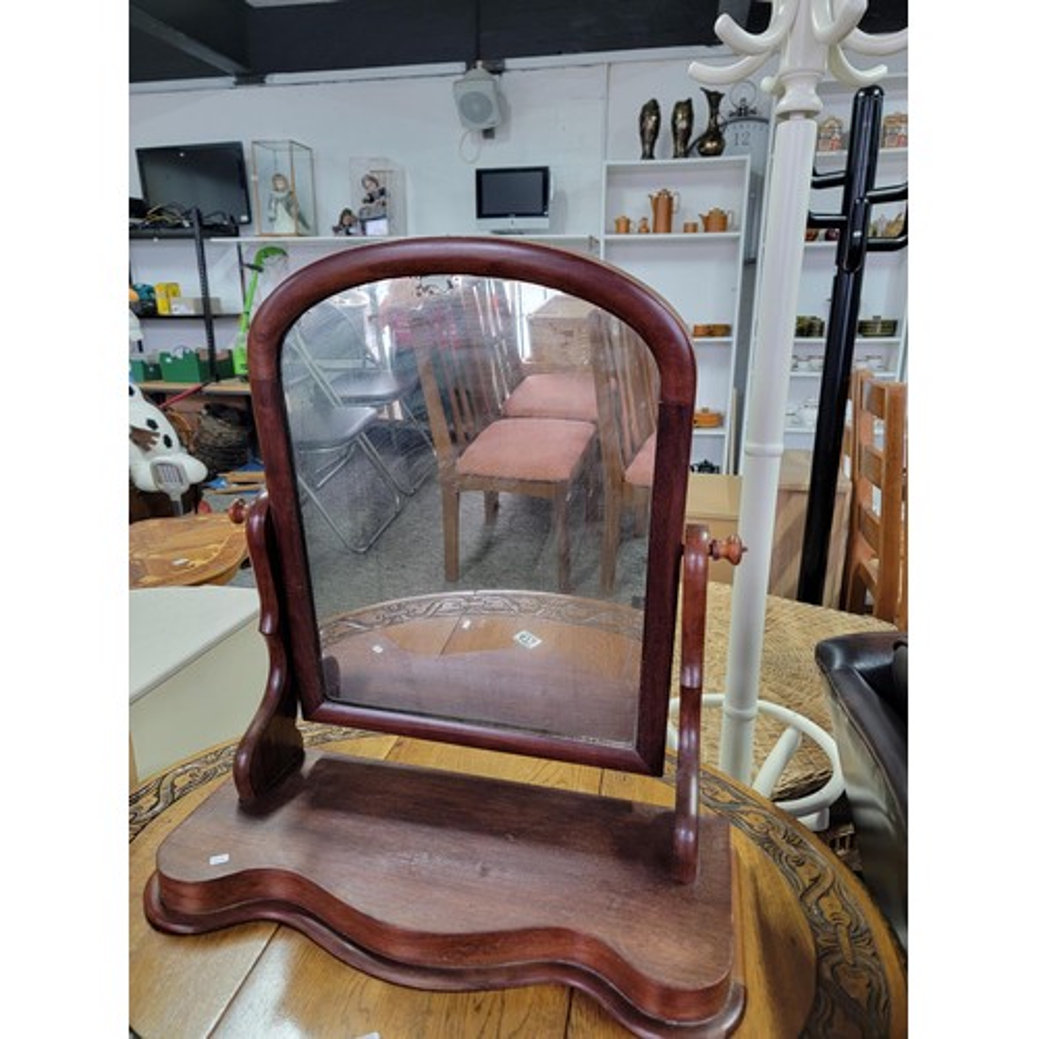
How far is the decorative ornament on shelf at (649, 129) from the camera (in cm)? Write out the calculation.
Edge pixels: (650, 99), (650, 160)
Physical span ≈ 29.2 cm
Span in the image = 160 - 99 = 61 px
Focal length ≈ 700 px
Distance from the camera = focal length · physical span / span in the image = 700 · 29.2 / 61 = 335.1 cm
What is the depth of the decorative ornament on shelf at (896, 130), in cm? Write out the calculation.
Edge pixels: (894, 112), (894, 148)
Physical span ≈ 15.9 cm
Span in the image = 148 - 112 = 36 px
Distance from the camera = focal length · physical span / span in the image = 700 · 15.9 / 36 = 309.2 cm
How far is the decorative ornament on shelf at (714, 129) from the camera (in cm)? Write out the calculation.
Edge pixels: (716, 90), (708, 157)
Physical span ≈ 31.7 cm
Span in the image = √((716 - 708)² + (157 - 90)²) = 67 px
Distance from the camera = focal length · physical span / span in the image = 700 · 31.7 / 67 = 331.2 cm
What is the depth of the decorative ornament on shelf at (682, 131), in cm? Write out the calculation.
Edge pixels: (682, 99), (682, 158)
Physical span ≈ 27.7 cm
Span in the image = 158 - 99 = 59 px
Distance from the camera = focal length · physical span / span in the image = 700 · 27.7 / 59 = 328.6 cm
